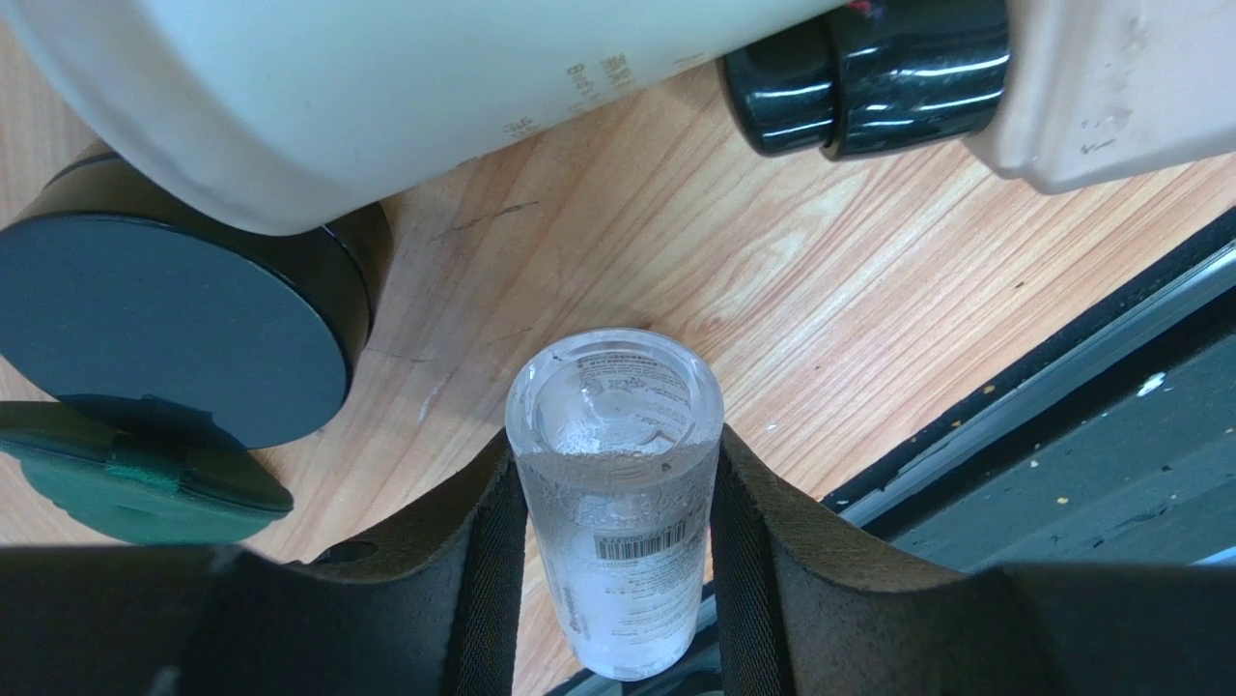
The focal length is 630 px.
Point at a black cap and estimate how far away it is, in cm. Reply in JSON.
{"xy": [870, 72], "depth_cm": 7.0}
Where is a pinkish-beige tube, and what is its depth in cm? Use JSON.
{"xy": [1118, 87], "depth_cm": 6.9}
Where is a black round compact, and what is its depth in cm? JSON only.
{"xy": [160, 334], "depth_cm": 8.2}
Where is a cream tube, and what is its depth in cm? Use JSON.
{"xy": [362, 87], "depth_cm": 5.5}
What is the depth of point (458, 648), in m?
0.078
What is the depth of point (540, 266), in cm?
11.9
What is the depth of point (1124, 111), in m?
0.071
